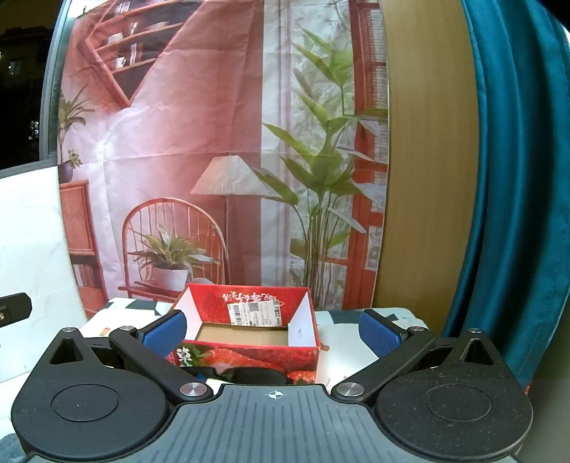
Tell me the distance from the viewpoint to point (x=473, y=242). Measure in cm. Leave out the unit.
60.8
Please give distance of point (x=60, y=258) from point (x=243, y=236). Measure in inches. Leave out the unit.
39.2
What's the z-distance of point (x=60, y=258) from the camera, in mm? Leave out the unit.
1029
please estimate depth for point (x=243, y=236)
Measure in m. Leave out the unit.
0.860
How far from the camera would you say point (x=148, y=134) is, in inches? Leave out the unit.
30.1
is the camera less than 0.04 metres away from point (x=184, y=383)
No.
